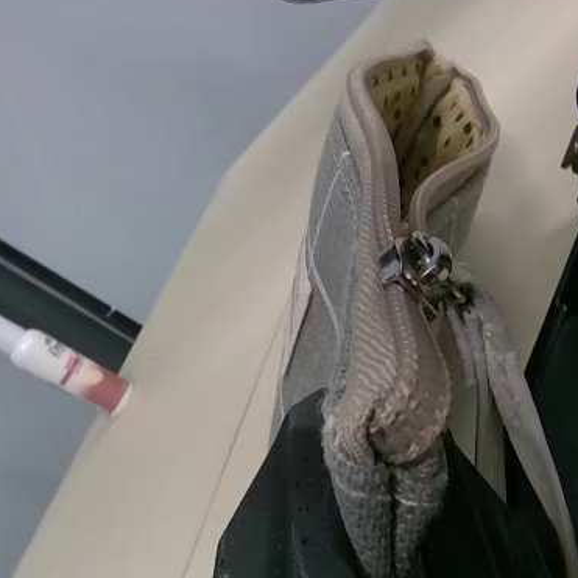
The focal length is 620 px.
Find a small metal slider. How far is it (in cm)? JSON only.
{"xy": [415, 264], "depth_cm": 8.3}
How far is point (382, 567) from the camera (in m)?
0.061
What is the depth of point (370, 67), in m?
0.133
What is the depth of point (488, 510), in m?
0.065
